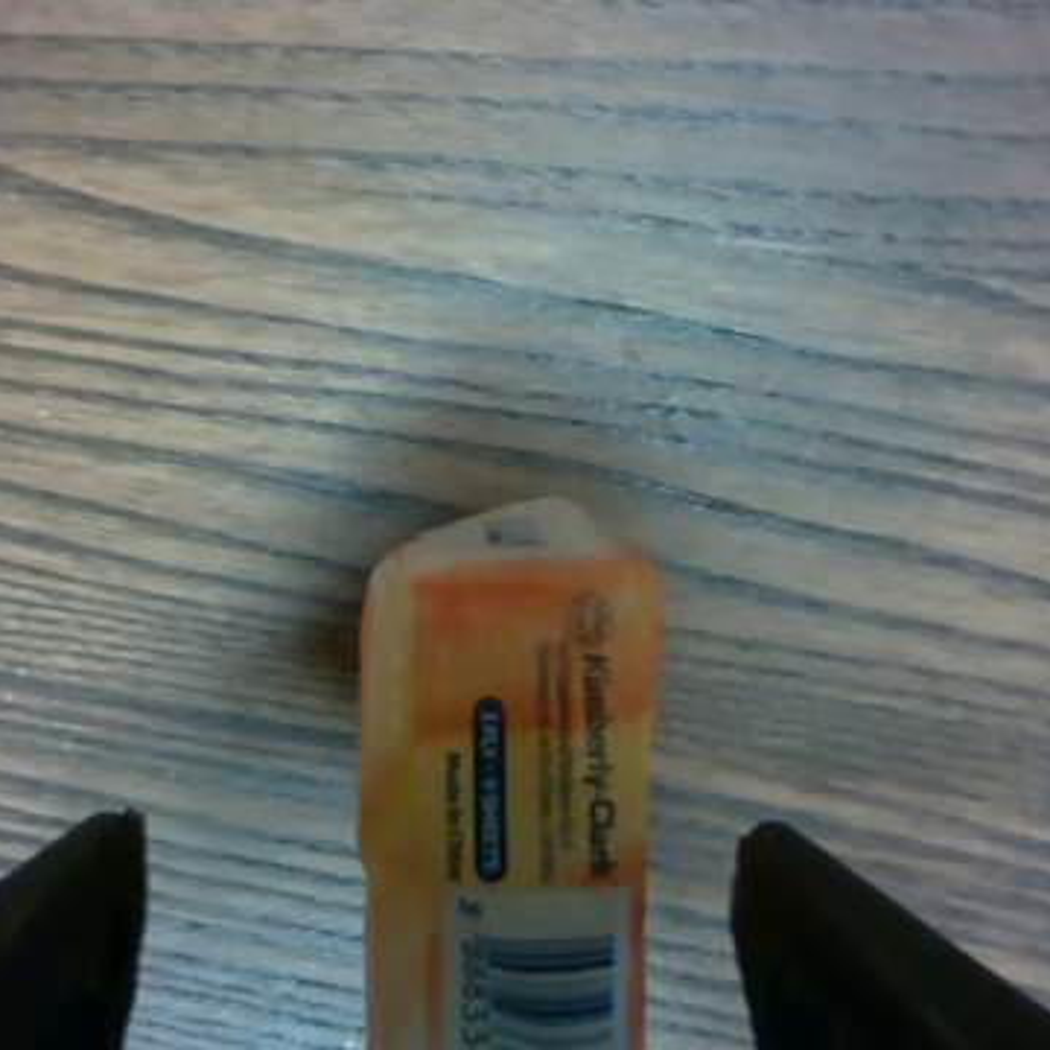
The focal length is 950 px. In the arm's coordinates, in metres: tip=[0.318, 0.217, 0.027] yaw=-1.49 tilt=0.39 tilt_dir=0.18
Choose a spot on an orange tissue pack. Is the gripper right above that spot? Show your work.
Orange tissue pack: pixel (508, 788)
Spot straight below the gripper: (444, 868)
Error right in the picture ≈ 0.006 m
Error up in the picture ≈ 0.014 m
Picture right, in the arm's axes = (cos(yaw), sin(yaw)) = (cos(-1.49), sin(-1.49)) = (0.081, -0.997)
Picture up, in the arm's axes = (-sin(yaw), cos(yaw)) = (0.997, 0.081)
Move = error right · picture right + error up · picture up = 0.006 · (0.081, -0.997) + 0.014 · (0.997, 0.081) = (0.014, -0.005) m
Goal = tip + move = (0.318, 0.217) + (0.014, -0.005) = (0.332, 0.212) m
Distance to move = √(0.014² + (-0.005)²) = 0.015 m
Lined up (within 0.02 m)? 0.015 < 0.02, so yes
